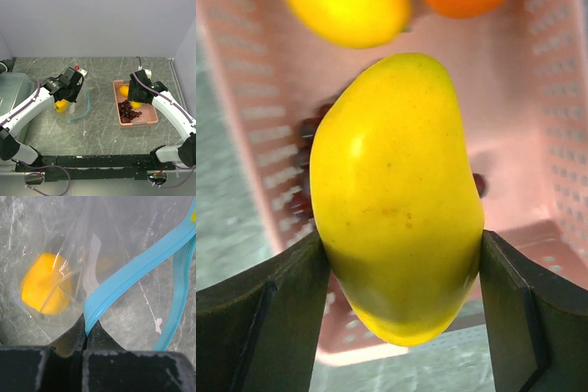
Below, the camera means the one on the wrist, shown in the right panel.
Q1. Would a 10 centimetres slot accommodate the yellow oblong fruit at pixel (395,193) widthwise? Answer yes or no.
A1. yes

Q2. Checking: how far is the yellow oblong fruit at pixel (395,193) from my camera right now? Don't use digits.
A2. eleven centimetres

Q3. Let me check the distance from the pink basket at pixel (562,118) to the yellow oblong fruit at pixel (395,193). Don't use digits.
A3. eighteen centimetres

Q4. How long is the yellow oblong fruit at pixel (395,193) at its longest point? Don't use digits.
A4. ten centimetres

Q5. How far away from the viewer does the pink basket at pixel (562,118) sit? Don't use digits.
A5. twenty-four centimetres

